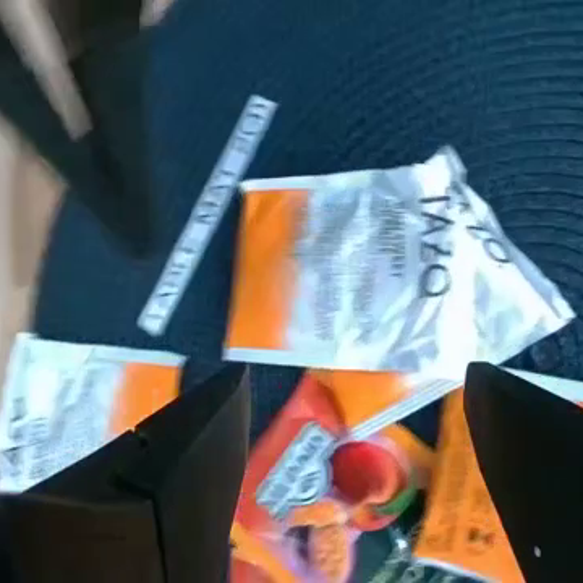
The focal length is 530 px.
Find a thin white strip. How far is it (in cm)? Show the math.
Position in the image: (255, 119)
Edges: (147, 332), (265, 100)
Size in the image = √((265 − 147)² + (332 − 100)²) = 260 px
Real size ≈ 9.9 cm
Depth = focal length × real size / size in the image = 530 × 9.9 / 260 = 20.2 cm
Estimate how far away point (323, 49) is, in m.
0.193
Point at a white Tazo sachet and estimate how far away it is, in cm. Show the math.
Position in the image: (384, 280)
Edges: (238, 246), (539, 270)
Size in the image = √((539 − 238)² + (270 − 246)²) = 302 px
Real size ≈ 10.0 cm
Depth = focal length × real size / size in the image = 530 × 10.0 / 302 = 17.5 cm
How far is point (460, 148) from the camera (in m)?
0.176
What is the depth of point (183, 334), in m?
0.197
